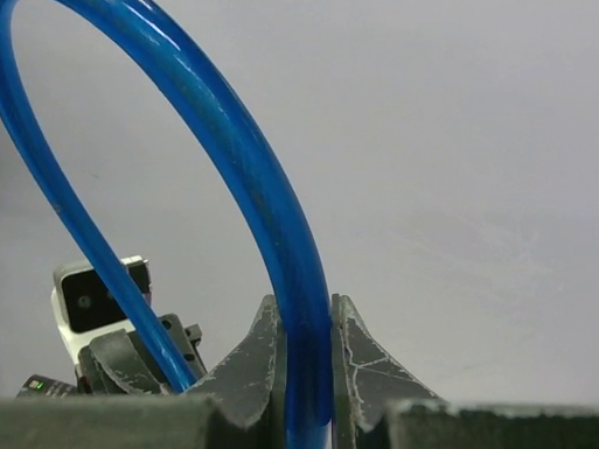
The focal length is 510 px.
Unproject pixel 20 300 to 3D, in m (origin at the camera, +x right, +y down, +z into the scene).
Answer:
(-0.357, 0.098, 0.653)

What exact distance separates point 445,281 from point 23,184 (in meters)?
0.572

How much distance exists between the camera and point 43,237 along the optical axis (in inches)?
25.03

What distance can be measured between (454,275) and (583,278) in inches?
8.57

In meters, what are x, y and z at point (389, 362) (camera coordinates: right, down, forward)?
(0.017, 0.025, 0.091)

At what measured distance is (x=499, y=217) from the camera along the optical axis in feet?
2.351

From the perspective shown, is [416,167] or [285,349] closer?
[285,349]

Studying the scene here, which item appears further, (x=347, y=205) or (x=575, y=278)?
(x=575, y=278)

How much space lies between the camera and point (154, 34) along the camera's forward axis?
10.3 cm

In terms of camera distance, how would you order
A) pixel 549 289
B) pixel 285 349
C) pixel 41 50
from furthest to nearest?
pixel 549 289 > pixel 41 50 > pixel 285 349

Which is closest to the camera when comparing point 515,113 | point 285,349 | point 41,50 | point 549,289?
point 285,349

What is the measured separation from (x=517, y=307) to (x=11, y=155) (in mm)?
725

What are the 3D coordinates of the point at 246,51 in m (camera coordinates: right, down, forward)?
(-0.061, -0.204, 0.609)

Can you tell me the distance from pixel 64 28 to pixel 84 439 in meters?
0.641

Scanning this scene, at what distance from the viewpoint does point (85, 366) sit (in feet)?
0.974

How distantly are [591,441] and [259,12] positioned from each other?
2.062 feet

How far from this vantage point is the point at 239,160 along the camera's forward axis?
104 millimetres

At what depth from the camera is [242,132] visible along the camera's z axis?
0.342 feet

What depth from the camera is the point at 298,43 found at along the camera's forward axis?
0.615 m

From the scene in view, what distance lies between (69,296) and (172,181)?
0.338m

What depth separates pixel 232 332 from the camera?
70.8cm

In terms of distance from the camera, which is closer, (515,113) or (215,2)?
(215,2)

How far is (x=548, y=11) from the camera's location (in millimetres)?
645
